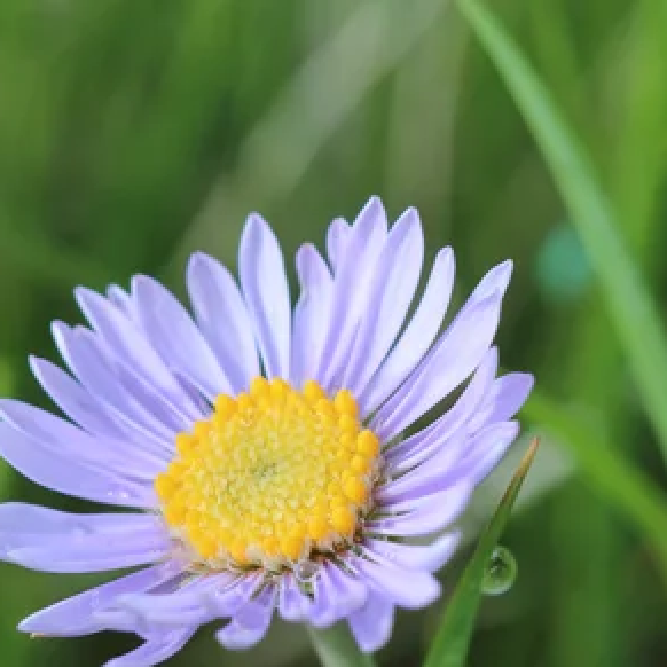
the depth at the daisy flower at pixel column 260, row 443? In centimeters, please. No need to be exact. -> Roughly 15 centimeters from the viewpoint.
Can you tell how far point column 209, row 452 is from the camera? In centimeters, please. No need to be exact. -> Estimated at 15 centimeters.
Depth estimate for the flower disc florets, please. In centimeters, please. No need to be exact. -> It's 15 centimeters away.
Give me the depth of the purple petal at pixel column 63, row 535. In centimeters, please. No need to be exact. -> 14 centimeters from the camera.
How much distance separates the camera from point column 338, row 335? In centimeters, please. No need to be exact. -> That's 15 centimeters.
